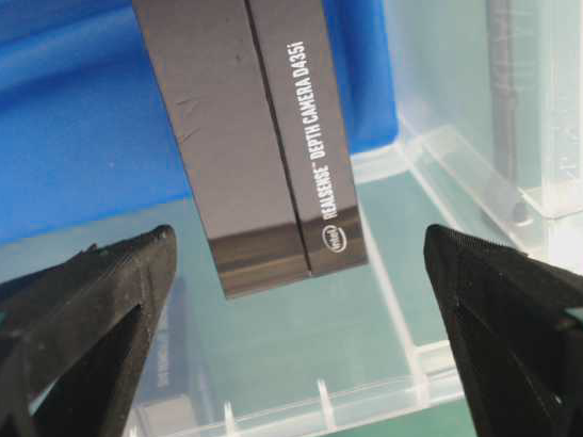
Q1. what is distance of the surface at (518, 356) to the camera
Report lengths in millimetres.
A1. 108 millimetres

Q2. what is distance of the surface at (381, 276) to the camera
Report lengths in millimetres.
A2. 256 millimetres

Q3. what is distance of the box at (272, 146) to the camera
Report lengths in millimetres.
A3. 215 millimetres

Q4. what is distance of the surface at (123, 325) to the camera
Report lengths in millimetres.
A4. 142 millimetres

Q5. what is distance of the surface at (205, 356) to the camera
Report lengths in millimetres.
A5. 238 millimetres

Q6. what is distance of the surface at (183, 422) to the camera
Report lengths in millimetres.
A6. 215 millimetres

